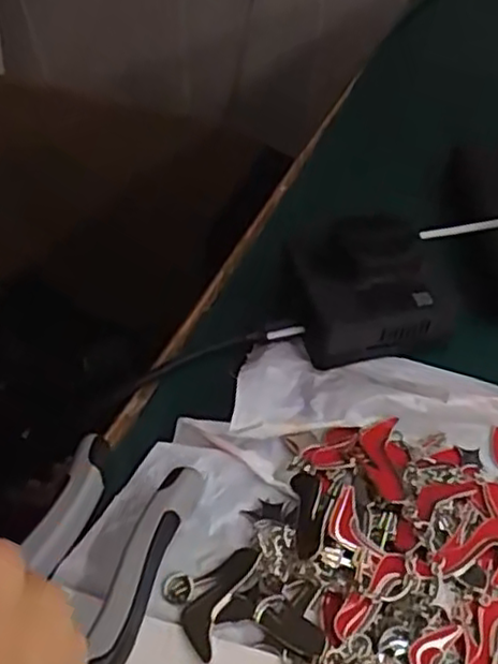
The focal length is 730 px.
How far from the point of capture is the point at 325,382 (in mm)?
353

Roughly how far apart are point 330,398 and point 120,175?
0.781 meters

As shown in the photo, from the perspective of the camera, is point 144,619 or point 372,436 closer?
point 144,619

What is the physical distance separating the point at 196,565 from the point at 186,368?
10.5 centimetres

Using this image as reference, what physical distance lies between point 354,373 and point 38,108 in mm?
885

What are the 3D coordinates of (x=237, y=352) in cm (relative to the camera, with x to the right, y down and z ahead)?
(-0.5, 1.1, 36.6)

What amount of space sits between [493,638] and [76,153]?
95.2cm

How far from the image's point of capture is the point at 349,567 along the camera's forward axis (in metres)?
0.282

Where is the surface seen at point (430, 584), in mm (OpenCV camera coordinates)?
(71, 98, 274)

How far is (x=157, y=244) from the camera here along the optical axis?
1.033m

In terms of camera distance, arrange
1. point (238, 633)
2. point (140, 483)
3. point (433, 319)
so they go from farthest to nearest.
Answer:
point (433, 319) > point (140, 483) > point (238, 633)

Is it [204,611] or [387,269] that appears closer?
[204,611]

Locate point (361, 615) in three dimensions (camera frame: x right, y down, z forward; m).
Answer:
(0.042, 0.107, 0.267)

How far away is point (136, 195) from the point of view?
103.5 centimetres

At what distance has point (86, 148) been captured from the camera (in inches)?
42.18

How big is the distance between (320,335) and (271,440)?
61 millimetres

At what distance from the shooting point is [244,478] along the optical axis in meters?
0.316

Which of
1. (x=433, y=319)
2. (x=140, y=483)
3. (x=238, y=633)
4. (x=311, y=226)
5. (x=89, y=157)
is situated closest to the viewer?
(x=238, y=633)

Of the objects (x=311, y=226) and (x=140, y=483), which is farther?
(x=311, y=226)

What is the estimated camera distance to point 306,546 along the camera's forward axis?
0.286 meters

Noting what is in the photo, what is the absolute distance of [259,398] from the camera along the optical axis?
326 mm

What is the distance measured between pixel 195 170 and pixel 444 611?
2.580ft

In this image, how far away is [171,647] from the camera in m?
0.266
